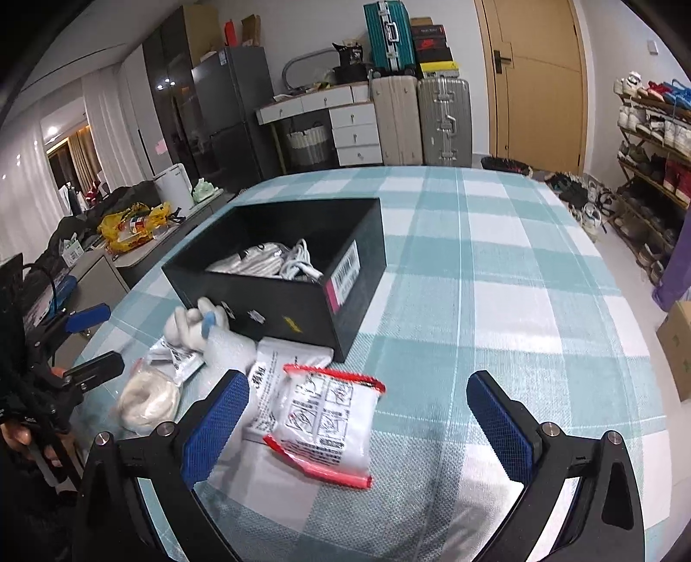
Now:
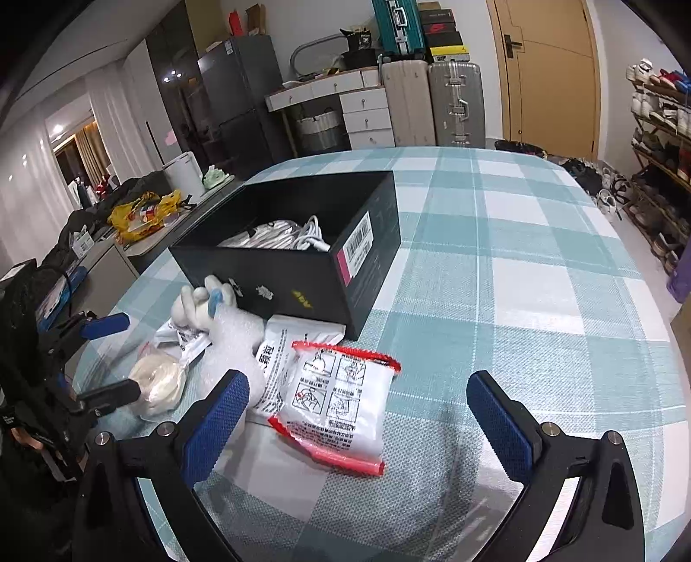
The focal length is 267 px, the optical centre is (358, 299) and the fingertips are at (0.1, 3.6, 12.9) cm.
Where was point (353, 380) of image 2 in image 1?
[342, 401]
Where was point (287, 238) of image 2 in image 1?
[276, 260]
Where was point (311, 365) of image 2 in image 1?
[302, 388]
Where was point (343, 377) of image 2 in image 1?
[332, 399]
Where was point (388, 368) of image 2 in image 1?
[374, 389]
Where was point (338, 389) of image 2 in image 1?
[328, 410]
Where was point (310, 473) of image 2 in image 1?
[302, 487]
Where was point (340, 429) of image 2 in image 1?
[330, 446]
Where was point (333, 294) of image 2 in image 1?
[322, 318]
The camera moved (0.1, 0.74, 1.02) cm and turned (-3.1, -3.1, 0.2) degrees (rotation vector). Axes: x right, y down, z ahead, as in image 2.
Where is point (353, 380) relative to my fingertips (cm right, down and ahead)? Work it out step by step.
In image 1: (342, 401)
Lens distortion: small
Corrected for the turn = (342, 401) rotated by (3.1, 3.1, -0.2) degrees = (357, 385)
Parallax in y = 385 - 380 = 5 px, too small to triangulate
Depth: about 12.9 cm
Right of the camera = (x - centre x) * depth / focal length = (353 - 358) * 12.9 / 267 = -0.2 cm
Down from the camera = (y - centre y) * depth / focal length = (380 - 299) * 12.9 / 267 = 3.9 cm
Offset = (right, down, depth) - fingertips = (-0.2, 3.9, 12.9) - (0.1, 3.6, 12.9) = (-0.3, 0.3, 0.0) cm
Between the fingers? yes
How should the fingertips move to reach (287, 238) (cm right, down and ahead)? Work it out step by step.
In image 1: (276, 260)
Lens distortion: small
Corrected for the turn = (276, 260) rotated by (3.1, 3.1, -0.2) degrees = (291, 246)
Parallax in y = 246 - 238 = 8 px, too small to triangulate
Depth: about 24.6 cm
Right of the camera: about -6.9 cm
Down from the camera: about -5.9 cm
Offset = (right, down, depth) - fingertips = (-6.9, -5.9, 24.6) - (0.1, 3.6, 12.9) = (-7.0, -9.5, 11.7) cm
Between the fingers? no
